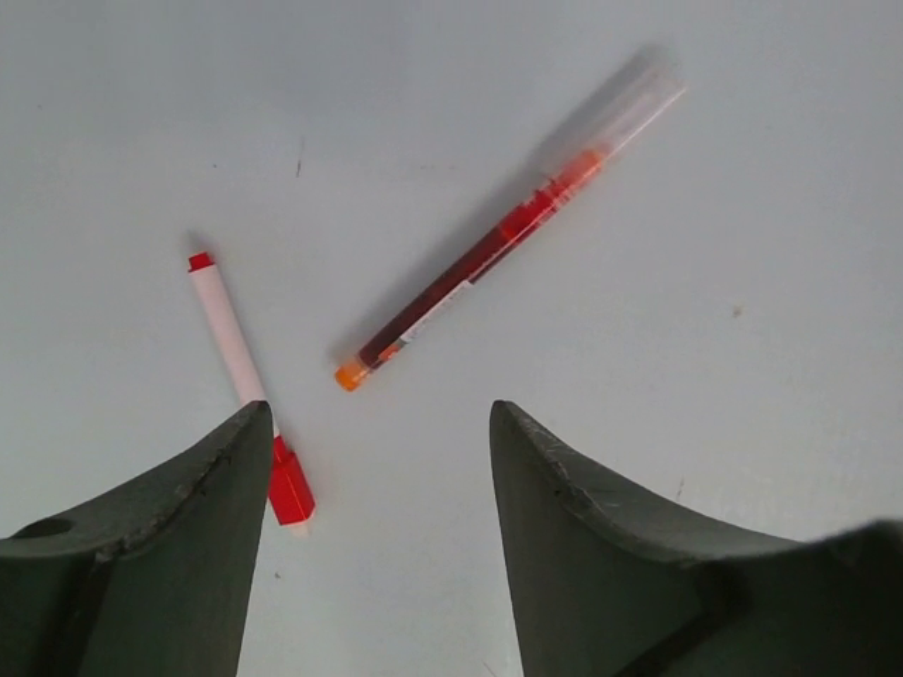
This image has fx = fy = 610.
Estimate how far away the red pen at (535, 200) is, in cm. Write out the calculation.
Physical span ≈ 14.5 cm
Opposite edges: (345, 386), (672, 69)
Apparent span = √((672 − 345)² + (386 − 69)²) = 455 px
Depth = focal length × physical span / apparent span = 610 × 14.5 / 455 = 19.4 cm
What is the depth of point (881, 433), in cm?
20.0
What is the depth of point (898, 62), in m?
0.17
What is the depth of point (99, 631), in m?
0.06
